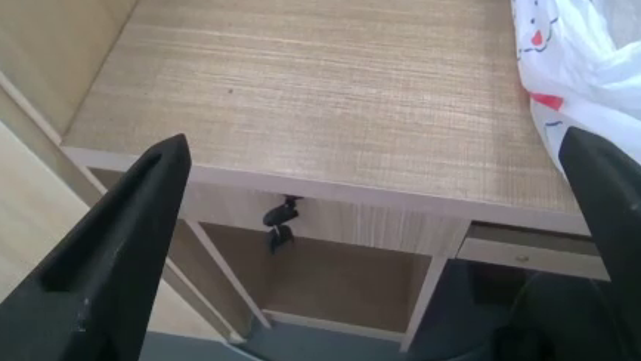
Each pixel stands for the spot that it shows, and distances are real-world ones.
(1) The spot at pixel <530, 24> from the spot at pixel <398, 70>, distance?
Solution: 10 centimetres.
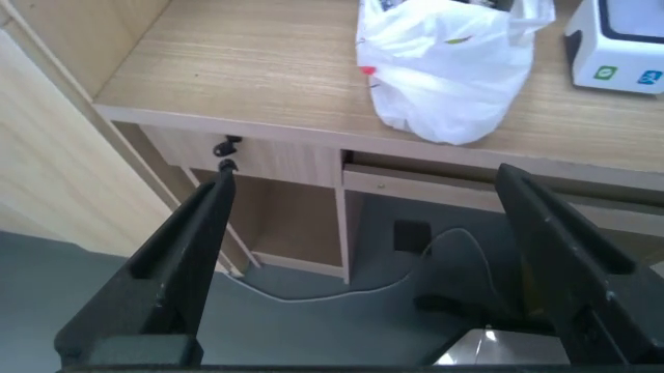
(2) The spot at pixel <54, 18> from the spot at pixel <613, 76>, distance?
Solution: 62 centimetres.
